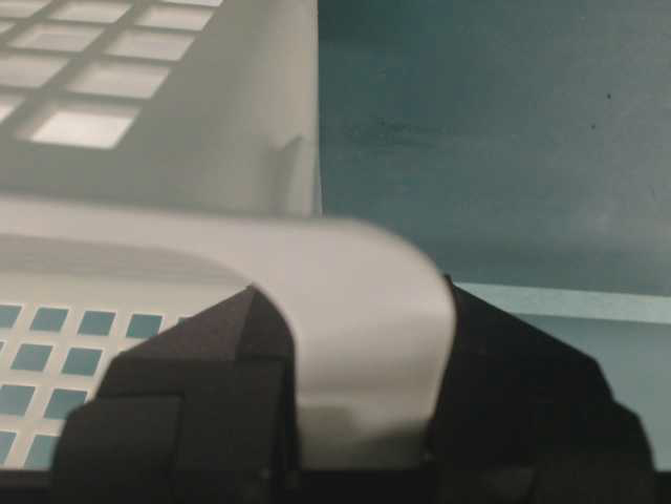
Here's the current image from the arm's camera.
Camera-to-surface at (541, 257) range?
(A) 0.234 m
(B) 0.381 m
(A)
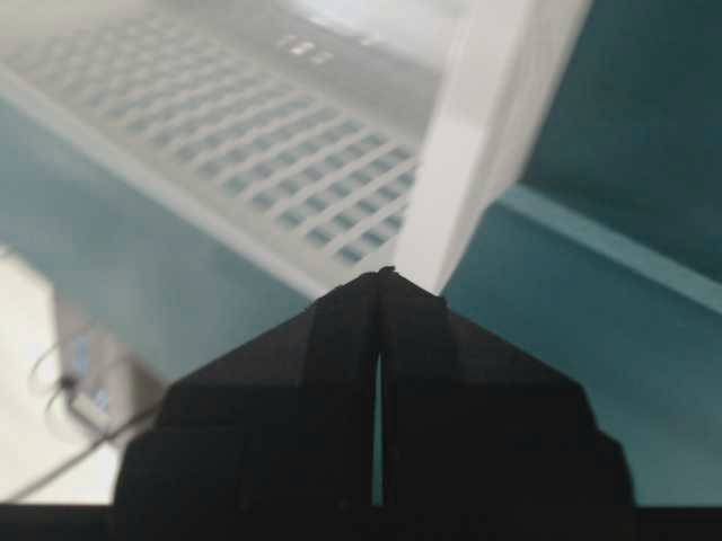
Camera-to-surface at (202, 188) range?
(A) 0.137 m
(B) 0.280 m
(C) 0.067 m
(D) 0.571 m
(B)
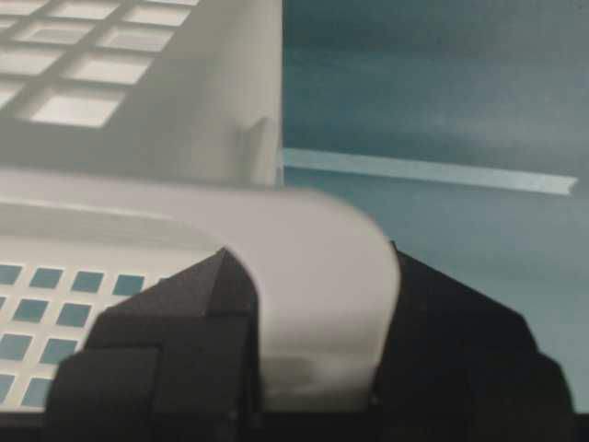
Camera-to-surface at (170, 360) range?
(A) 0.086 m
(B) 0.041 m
(A)
